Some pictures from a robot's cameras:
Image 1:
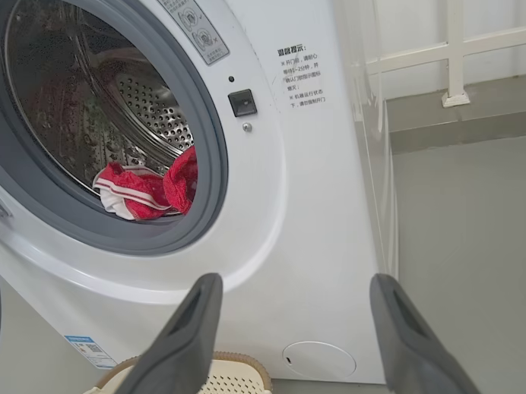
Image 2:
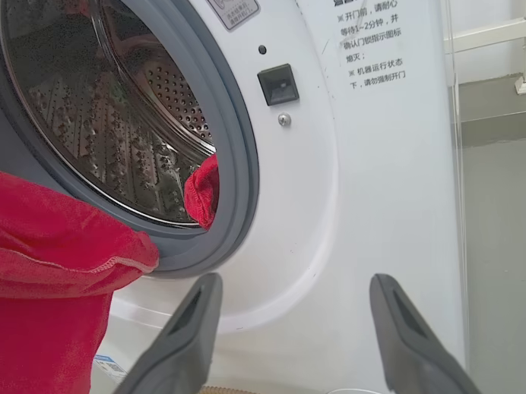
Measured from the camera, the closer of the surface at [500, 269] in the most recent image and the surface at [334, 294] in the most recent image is the surface at [334, 294] in the most recent image.
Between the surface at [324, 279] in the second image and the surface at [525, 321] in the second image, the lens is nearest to the surface at [324, 279] in the second image.
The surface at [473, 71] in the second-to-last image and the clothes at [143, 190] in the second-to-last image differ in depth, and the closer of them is the clothes at [143, 190] in the second-to-last image.
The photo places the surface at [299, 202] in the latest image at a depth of 272 millimetres.
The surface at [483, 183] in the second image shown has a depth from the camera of 769 millimetres.
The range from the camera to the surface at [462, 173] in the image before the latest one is 886 millimetres.
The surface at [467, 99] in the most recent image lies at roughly 939 millimetres from the camera.
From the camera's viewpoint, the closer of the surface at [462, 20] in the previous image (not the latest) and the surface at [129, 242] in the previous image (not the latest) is the surface at [129, 242] in the previous image (not the latest).
